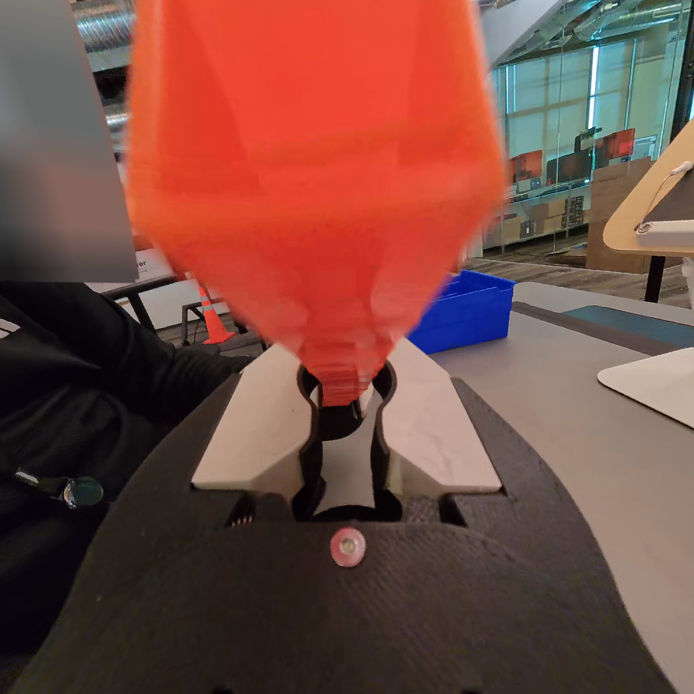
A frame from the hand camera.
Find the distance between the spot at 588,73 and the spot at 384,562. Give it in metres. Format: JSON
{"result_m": 6.94}
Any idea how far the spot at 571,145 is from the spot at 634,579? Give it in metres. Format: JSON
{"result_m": 6.36}
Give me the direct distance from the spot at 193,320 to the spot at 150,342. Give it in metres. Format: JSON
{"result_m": 4.93}
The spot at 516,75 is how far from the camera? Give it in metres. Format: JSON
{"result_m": 4.40}
